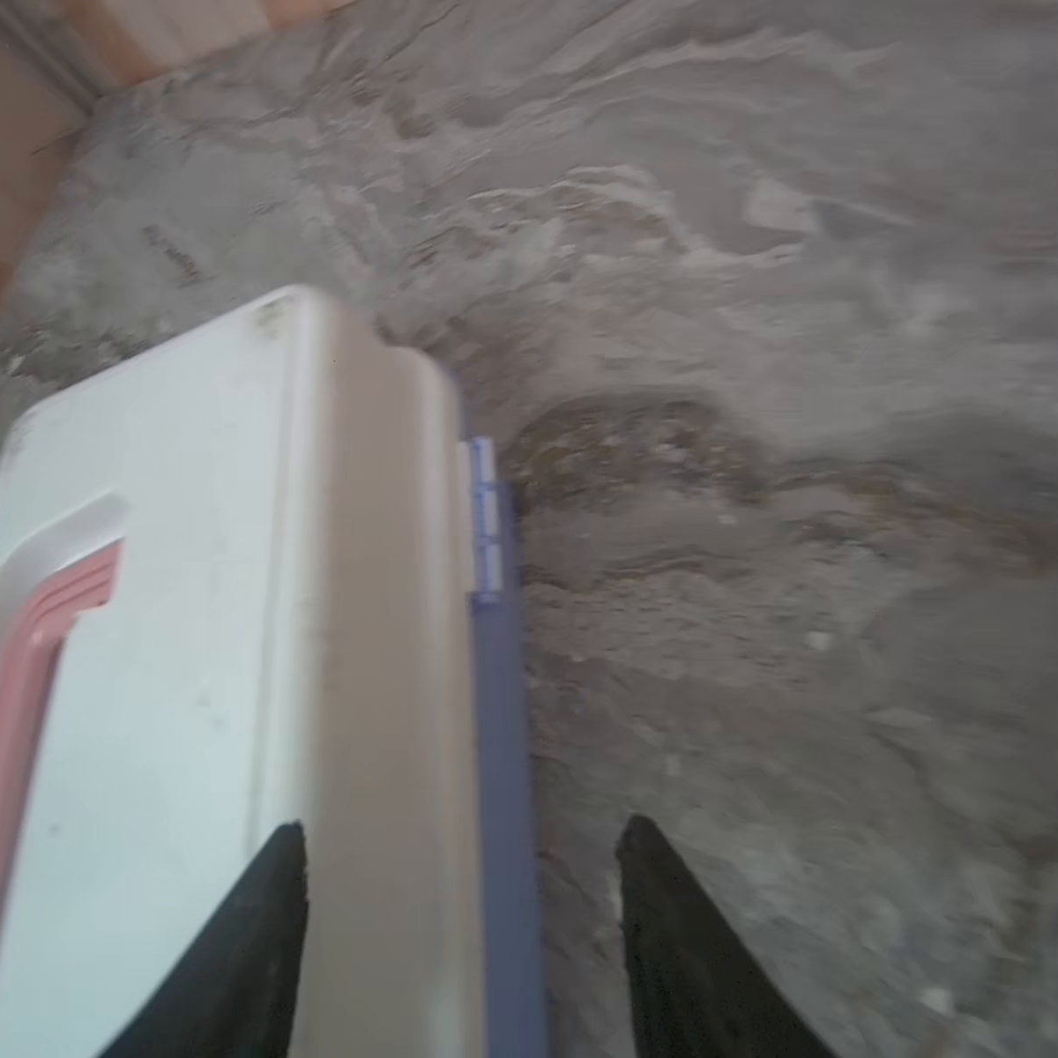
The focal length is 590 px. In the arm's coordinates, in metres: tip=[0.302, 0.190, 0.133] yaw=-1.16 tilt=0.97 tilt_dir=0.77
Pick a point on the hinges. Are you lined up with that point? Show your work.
Hinges: at (484, 523)
Going straight down, the gripper lands at: (613, 825)
Offset right in the picture ≈ -0.013 m
Offset up in the picture ≈ 0.076 m
Picture right, in the arm's axes = (cos(yaw), sin(yaw)) = (cos(-1.16), sin(-1.16)) = (0.399, -0.917)
Picture up, in the arm's axes = (-sin(yaw), cos(yaw)) = (0.917, 0.399)
Move = offset right · picture right + offset up · picture up = -0.013 · (0.399, -0.917) + 0.076 · (0.917, 0.399) = (0.065, 0.042) m
Goal = tip + move = (0.302, 0.190) + (0.065, 0.042) = (0.367, 0.232) m
Distance to move = √(0.065² + 0.042²) = 0.077 m
Lined up (within 0.02 m)? 0.077 ≥ 0.02, so no
